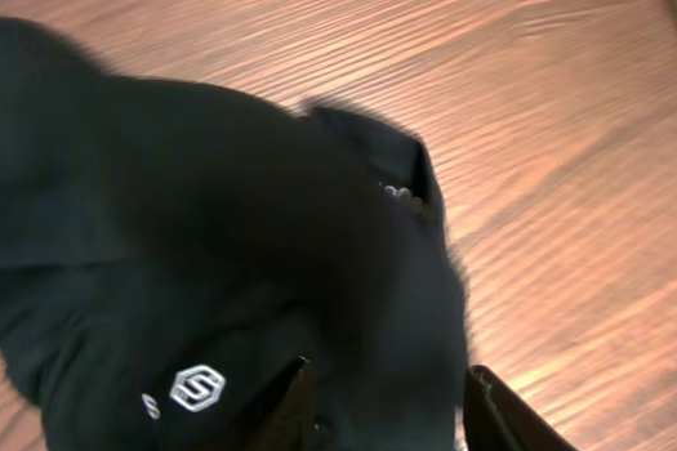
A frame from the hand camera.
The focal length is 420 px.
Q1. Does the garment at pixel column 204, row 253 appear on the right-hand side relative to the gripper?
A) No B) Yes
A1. A

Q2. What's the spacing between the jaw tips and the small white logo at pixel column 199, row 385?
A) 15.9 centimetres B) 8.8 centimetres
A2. A

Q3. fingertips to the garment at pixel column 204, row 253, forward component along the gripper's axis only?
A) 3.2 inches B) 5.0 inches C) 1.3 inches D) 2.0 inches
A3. B

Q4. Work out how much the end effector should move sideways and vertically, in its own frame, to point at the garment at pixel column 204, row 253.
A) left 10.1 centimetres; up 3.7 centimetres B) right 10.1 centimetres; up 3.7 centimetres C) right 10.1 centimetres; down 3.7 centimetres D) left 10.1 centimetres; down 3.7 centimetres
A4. D

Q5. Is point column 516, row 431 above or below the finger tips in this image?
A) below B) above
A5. A

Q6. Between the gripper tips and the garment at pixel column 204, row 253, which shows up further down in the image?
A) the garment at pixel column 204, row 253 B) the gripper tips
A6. B

